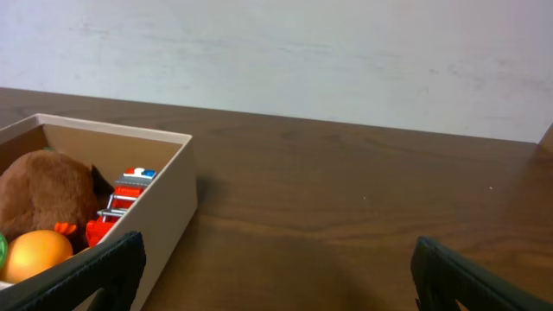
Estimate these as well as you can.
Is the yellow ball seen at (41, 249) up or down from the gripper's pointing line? Move down.
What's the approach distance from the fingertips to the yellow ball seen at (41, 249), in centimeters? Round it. About 9 cm along the axis.
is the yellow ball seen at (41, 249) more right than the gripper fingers no
